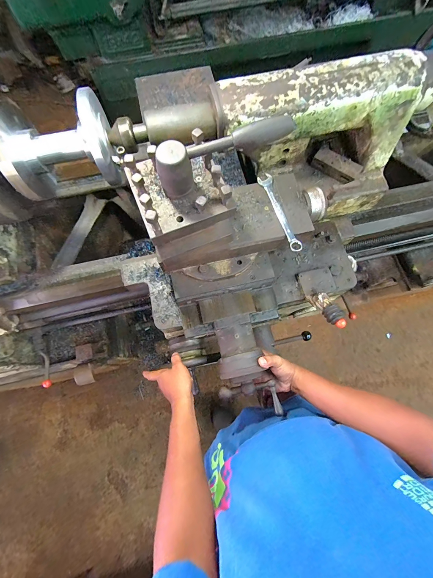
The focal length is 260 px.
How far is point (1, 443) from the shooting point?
4.431ft

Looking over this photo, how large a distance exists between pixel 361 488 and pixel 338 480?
0.083ft

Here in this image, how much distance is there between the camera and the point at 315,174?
2.112ft

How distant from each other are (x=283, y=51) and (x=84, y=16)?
1.187 m

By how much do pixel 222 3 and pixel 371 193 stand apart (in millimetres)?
1597

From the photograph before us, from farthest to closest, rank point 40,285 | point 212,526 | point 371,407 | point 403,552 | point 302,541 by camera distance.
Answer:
point 40,285
point 371,407
point 212,526
point 302,541
point 403,552

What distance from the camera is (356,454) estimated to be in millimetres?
344

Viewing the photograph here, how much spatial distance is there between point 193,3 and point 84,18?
563mm

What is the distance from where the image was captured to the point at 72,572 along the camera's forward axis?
1.199 metres

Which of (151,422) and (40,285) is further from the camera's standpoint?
(151,422)

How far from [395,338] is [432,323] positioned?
226 millimetres

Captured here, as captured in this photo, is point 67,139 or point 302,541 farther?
point 67,139

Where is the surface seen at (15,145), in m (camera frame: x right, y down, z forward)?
(-0.345, -0.245, 0.443)

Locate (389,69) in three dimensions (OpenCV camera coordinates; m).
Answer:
(0.324, -0.411, 0.483)

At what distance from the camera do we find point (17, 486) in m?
1.320

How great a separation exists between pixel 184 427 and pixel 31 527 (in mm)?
1528

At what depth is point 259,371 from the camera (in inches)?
20.37

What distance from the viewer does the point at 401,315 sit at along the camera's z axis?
1495mm

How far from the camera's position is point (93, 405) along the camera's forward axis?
54.63 inches

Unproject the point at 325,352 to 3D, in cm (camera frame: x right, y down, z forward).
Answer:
(62.5, 36.1, 147.7)

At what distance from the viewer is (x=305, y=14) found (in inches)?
65.64

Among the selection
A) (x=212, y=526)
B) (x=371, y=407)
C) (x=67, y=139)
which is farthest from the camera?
(x=67, y=139)

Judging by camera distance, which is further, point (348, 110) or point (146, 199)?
point (348, 110)
